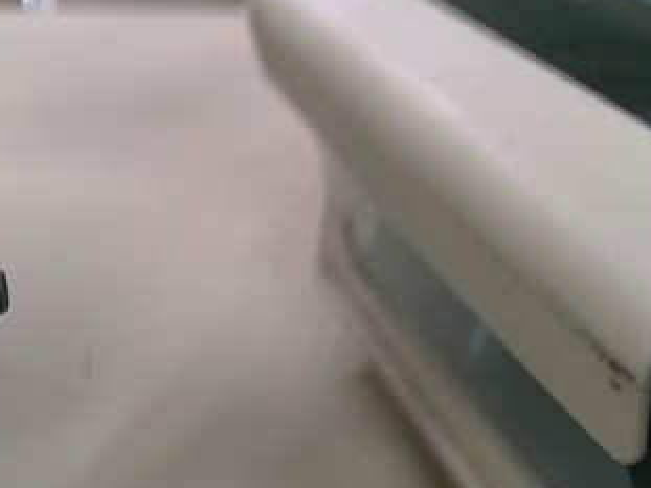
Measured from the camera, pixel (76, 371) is 291 mm away.
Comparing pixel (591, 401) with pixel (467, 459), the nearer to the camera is pixel (591, 401).
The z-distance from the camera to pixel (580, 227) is 96 mm.
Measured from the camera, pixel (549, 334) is 98 mm away.
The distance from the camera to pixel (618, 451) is 91 mm.
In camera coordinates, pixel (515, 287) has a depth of 104 mm.
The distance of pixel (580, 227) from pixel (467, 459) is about 162 mm.
